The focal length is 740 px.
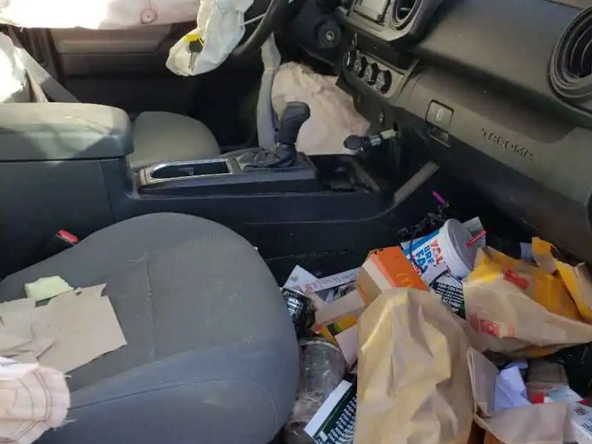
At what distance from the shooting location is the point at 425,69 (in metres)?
1.48

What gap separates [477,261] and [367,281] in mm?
229

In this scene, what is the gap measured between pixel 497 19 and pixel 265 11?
2.40ft

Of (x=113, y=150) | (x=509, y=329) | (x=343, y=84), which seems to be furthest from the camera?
(x=343, y=84)

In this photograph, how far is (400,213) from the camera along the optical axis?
169 centimetres

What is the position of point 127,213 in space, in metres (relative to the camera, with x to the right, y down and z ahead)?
(-0.36, -0.02, 1.56)

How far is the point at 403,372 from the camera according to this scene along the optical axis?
114 centimetres

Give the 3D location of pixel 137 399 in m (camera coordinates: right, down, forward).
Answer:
(-0.22, 0.25, 1.03)

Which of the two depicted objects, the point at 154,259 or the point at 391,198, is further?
the point at 391,198

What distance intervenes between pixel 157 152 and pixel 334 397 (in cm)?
85

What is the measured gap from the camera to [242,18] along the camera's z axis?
5.98ft

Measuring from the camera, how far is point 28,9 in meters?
1.95

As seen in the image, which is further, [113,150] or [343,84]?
[343,84]

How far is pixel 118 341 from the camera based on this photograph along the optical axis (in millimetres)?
1149

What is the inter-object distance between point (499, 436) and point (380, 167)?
0.84 metres

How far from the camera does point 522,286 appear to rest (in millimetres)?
1233

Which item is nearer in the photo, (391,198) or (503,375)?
(503,375)

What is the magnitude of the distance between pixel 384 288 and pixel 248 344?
419 mm

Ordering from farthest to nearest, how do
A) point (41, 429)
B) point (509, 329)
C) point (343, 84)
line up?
point (343, 84), point (509, 329), point (41, 429)

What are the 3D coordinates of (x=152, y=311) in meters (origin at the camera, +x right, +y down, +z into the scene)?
(-0.23, 0.15, 1.21)

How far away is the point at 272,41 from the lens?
203 centimetres

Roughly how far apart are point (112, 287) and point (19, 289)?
180 millimetres

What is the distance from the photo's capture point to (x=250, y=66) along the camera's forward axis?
7.19 feet
